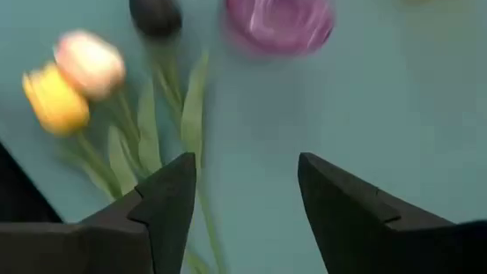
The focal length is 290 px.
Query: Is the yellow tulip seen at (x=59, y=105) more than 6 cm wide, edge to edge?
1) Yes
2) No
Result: 2) No
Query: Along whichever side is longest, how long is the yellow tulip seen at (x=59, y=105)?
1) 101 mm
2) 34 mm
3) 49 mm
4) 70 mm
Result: 3) 49 mm
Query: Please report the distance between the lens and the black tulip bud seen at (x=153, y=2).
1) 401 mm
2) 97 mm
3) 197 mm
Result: 3) 197 mm
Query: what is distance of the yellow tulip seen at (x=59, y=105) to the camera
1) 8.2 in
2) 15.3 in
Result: 1) 8.2 in
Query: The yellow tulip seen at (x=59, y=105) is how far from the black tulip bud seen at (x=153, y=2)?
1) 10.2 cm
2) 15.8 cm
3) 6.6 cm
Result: 1) 10.2 cm
